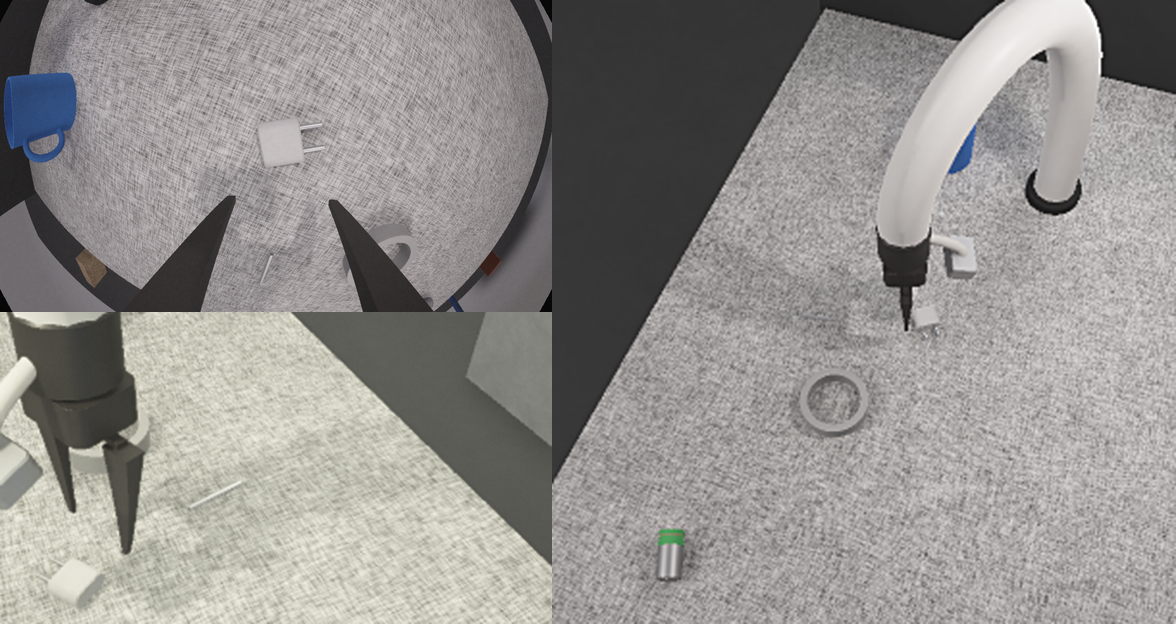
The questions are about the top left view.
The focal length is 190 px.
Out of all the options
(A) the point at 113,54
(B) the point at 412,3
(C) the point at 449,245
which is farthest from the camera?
(C) the point at 449,245

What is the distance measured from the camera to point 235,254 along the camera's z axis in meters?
0.202

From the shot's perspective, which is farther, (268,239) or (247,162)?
(268,239)

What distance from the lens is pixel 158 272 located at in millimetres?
56

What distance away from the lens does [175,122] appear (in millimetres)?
158

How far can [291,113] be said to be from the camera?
0.155 m

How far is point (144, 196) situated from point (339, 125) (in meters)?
0.223

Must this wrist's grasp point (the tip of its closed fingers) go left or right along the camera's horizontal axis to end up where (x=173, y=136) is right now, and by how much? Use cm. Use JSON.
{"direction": "left", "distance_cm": 10.2}

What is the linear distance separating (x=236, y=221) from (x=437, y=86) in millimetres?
257

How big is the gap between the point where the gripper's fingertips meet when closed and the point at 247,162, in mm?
56

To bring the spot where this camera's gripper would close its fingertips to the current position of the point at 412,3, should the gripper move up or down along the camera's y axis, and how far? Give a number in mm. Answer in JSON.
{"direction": "up", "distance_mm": 188}

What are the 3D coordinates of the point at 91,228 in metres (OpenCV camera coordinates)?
(-0.340, 0.134, 0.214)

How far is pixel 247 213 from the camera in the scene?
184mm

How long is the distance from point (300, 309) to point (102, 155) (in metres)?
0.372

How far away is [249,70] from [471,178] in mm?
319

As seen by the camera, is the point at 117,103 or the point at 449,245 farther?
the point at 449,245

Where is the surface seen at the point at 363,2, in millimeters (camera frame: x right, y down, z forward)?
(80, -140, 121)

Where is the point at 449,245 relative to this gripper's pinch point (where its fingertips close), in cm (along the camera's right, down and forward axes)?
(29.6, 12.6, 7.9)

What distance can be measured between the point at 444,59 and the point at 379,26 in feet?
0.289

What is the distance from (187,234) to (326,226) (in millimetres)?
160

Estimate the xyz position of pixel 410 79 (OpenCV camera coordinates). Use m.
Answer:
(0.128, -0.072, 0.140)

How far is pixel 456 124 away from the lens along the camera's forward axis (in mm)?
149

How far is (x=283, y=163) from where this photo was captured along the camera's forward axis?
14.9 centimetres

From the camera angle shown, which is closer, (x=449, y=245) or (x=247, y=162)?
(x=247, y=162)

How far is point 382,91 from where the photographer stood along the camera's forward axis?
0.478 ft

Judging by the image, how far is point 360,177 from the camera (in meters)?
0.170

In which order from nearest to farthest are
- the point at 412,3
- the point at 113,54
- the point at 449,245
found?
the point at 412,3 < the point at 113,54 < the point at 449,245
